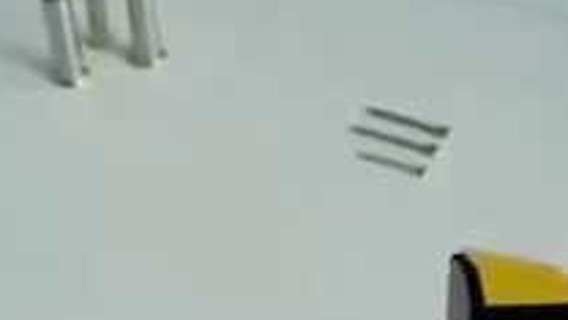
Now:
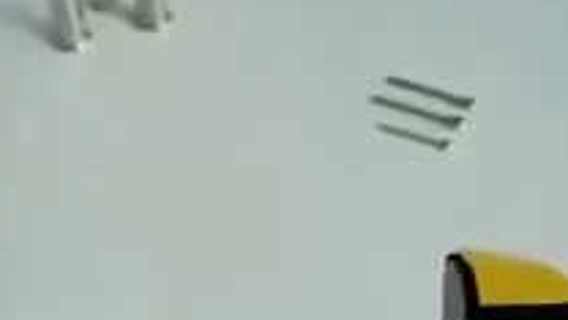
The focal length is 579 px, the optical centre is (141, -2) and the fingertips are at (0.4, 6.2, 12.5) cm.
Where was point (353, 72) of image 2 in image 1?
[334, 104]
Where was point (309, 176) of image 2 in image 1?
[294, 202]
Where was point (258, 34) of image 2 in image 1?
[246, 69]
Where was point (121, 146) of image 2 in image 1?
[117, 175]
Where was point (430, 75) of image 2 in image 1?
[408, 106]
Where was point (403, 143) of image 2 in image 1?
[382, 170]
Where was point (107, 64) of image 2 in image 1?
[103, 99]
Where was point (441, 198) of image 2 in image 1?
[419, 222]
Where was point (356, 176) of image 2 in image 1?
[338, 201]
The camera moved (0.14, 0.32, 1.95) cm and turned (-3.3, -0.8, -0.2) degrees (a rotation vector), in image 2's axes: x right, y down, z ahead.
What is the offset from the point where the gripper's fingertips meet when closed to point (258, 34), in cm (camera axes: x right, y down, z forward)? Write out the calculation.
Match in image 1: (246, 69)
Lens distortion: small
Corrected for the turn = (246, 69) rotated by (3.3, 0.8, 0.2) degrees = (254, 36)
Parallax in x = 254 − 258 = -4 px, too small to triangulate
Depth by eye ≈ 36.3 cm
Right of the camera = (x − centre x) × depth ÷ focal length = (258 − 141) × 36.3 ÷ 579 = 7.3 cm
Down from the camera = (y − centre y) × depth ÷ focal length = (34 − (-2)) × 36.3 ÷ 579 = 2.3 cm
Offset = (right, down, depth) − fingertips = (7.3, 2.3, 36.3) − (0.4, 6.2, 12.5) = (6.9, -3.9, 23.8) cm
Between the fingers? no
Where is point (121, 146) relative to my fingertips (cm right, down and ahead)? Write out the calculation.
Match in image 1: (117, 175)
Lens distortion: small
Corrected for the turn = (117, 175) rotated by (3.3, 0.8, 0.2) degrees = (125, 139)
Parallax in y = 139 − 146 = -7 px, too small to triangulate
Depth by eye ≈ 29.0 cm
Right of the camera ≈ -1.0 cm
Down from the camera ≈ 7.6 cm
Offset = (right, down, depth) − fingertips = (-1.0, 7.6, 29.0) − (0.4, 6.2, 12.5) = (-1.4, 1.4, 16.5) cm
Between the fingers? no
